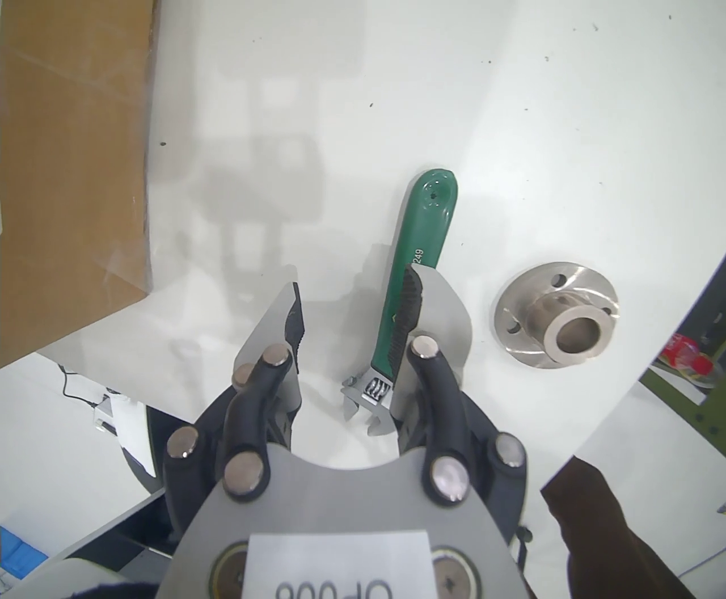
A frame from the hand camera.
How much depth separates point (417, 324) from the flange seen at (558, 323)? I need it in mm. Answer: The difference in camera distance, the flange seen at (558, 323) minus point (417, 324), is 28 mm.
Length of the straight line joining the box seen at (68, 141) and the flange seen at (558, 323)? I need it in mm. Answer: The actual distance between the box seen at (68, 141) and the flange seen at (558, 323) is close to 222 mm.
How far away does the bench seen at (511, 114) sit from the point where this was shot? I need it in mm. Answer: In camera coordinates, the bench seen at (511, 114) has a depth of 113 mm.
Please report the distance between the lens and the box seen at (68, 141). I need it in mm. Answer: Measured from the camera, the box seen at (68, 141) is 102 mm away.
How far from the camera would you say the wrench seen at (425, 239) is? I need it in mm. Answer: The range from the camera to the wrench seen at (425, 239) is 128 mm.
I want to know how far point (560, 406) is from the camera. I need it in mm. Answer: Measured from the camera, point (560, 406) is 156 mm away.
